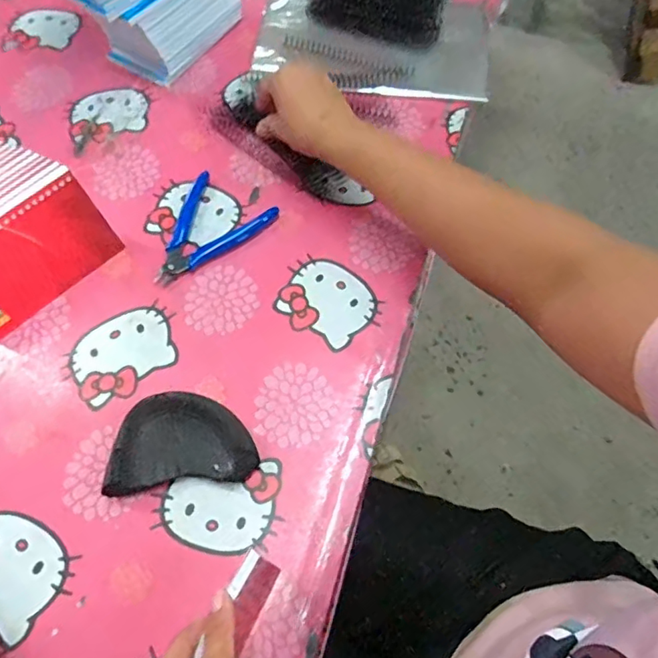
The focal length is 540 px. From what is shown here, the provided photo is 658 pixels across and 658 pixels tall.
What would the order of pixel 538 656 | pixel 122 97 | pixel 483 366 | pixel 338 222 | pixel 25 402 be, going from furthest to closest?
1. pixel 483 366
2. pixel 122 97
3. pixel 338 222
4. pixel 25 402
5. pixel 538 656

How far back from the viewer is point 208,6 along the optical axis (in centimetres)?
57.3

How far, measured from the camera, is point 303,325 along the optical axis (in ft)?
1.479

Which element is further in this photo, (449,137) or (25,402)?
(449,137)

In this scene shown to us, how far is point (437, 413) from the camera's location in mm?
1279

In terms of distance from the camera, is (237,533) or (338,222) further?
(338,222)

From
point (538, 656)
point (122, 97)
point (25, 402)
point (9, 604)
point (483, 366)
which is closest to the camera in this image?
point (538, 656)

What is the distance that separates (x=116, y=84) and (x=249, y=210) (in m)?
0.230

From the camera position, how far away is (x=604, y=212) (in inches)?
62.86

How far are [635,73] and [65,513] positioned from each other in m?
2.041

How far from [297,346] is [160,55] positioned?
347mm

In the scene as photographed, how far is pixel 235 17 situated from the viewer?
617mm

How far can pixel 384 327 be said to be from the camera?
45.1cm

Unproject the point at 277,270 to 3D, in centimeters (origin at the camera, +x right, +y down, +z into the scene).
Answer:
(-4.5, -5.2, 47.6)

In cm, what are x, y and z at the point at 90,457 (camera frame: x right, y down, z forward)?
(-17.8, 9.6, 40.0)

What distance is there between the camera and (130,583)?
362 mm

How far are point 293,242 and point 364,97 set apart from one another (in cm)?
19.8

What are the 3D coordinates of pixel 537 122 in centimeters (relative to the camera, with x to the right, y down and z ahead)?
(62.1, -61.5, 159.3)

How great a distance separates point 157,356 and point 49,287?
0.112m

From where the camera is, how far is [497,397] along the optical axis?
1.307m

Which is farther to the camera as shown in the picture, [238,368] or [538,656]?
[238,368]

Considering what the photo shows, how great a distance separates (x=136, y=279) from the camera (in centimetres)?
46.4

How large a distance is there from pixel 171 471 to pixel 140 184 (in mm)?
282
